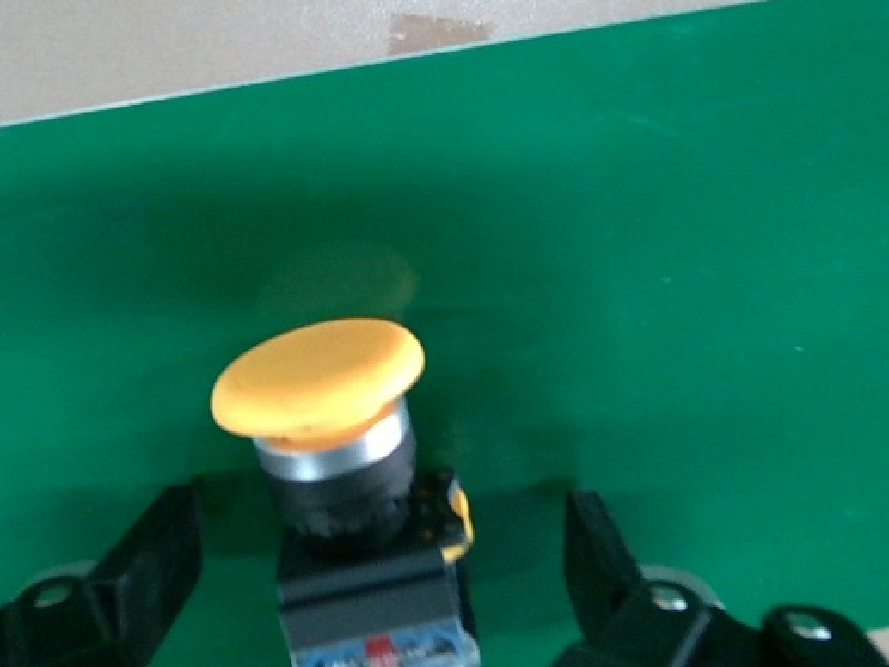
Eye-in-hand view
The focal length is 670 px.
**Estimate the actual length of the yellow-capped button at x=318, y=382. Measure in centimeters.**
4.0 cm

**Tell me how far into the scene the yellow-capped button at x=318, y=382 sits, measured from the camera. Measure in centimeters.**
12.1 cm

